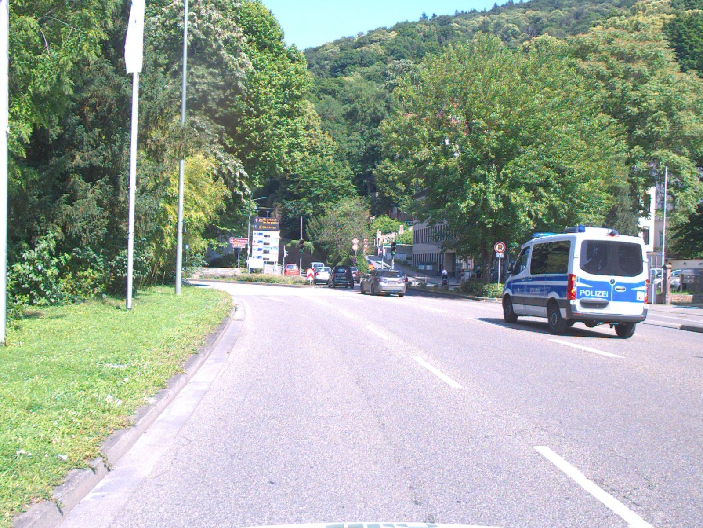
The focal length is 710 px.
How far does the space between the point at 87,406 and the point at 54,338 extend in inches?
228

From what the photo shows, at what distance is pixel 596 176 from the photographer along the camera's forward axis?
136 feet

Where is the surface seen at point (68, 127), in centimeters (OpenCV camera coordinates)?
(-716, -328, 1785)

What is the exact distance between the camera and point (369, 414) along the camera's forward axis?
733cm

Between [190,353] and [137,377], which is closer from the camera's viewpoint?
[137,377]

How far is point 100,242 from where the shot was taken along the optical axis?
20158mm

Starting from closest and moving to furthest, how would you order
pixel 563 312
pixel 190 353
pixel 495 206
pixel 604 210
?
pixel 190 353, pixel 563 312, pixel 495 206, pixel 604 210

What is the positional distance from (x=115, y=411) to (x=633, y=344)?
11737 millimetres

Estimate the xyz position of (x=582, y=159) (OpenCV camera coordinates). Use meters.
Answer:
(13.88, -5.96, 42.70)

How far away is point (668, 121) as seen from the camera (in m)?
51.8

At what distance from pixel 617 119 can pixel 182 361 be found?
1933 inches

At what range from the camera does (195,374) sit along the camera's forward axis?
32.2 ft

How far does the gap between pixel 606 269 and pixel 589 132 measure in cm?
2983

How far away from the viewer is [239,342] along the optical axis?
14005 millimetres

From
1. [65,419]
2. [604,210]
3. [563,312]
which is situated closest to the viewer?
[65,419]

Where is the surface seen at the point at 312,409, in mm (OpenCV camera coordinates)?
(-409, 1448, 7398)

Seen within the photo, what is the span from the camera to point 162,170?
25.4 meters

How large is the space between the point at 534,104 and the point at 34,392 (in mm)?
33539

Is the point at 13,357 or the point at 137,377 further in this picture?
the point at 13,357

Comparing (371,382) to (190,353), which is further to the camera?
(190,353)

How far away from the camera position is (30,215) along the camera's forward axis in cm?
1383

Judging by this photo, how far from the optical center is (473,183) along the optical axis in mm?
39020

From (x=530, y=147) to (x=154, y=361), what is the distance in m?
36.3
